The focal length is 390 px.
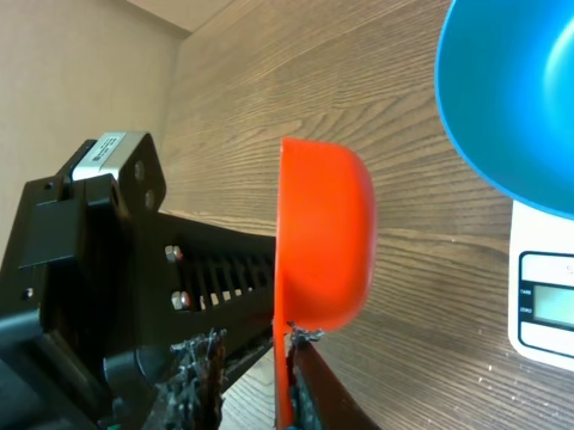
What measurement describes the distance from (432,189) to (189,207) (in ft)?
1.436

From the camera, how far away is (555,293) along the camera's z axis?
0.225 m

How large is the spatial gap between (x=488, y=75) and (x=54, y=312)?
23.1 centimetres

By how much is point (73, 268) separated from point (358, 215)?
7.7 cm

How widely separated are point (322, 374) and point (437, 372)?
9.86 inches

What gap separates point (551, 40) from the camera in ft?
0.720

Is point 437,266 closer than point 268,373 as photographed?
Yes

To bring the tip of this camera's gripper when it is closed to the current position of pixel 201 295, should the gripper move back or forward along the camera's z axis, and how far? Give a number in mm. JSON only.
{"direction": "forward", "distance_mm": 36}

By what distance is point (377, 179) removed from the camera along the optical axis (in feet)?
1.166

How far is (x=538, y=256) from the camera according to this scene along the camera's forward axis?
0.760ft

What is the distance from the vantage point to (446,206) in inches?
11.89

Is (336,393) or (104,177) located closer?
(336,393)

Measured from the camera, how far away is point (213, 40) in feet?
2.252

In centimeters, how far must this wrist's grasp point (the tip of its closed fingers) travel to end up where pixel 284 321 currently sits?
1.3

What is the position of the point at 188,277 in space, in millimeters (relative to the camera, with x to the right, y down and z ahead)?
(-34, 22, 133)

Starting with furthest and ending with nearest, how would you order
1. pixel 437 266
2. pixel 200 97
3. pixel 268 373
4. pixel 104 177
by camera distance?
pixel 200 97, pixel 268 373, pixel 437 266, pixel 104 177

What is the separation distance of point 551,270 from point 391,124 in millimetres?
178

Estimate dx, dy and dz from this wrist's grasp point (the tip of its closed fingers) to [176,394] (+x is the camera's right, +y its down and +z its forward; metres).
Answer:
(-0.011, -0.005, -0.032)

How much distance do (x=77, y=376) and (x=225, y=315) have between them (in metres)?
0.043

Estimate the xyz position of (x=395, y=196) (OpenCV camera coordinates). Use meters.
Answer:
(0.091, -0.016, 0.338)

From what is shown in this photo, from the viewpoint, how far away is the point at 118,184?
13.2 cm

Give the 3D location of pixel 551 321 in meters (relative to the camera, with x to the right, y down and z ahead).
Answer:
(0.146, 0.059, 0.225)

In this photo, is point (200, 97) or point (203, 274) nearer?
point (203, 274)

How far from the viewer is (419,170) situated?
0.325m

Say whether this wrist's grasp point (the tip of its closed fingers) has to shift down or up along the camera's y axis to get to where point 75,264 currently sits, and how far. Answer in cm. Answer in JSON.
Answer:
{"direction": "up", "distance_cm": 2.1}

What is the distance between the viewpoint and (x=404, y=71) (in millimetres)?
352

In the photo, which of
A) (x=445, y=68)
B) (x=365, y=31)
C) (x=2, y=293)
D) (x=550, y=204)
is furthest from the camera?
(x=365, y=31)
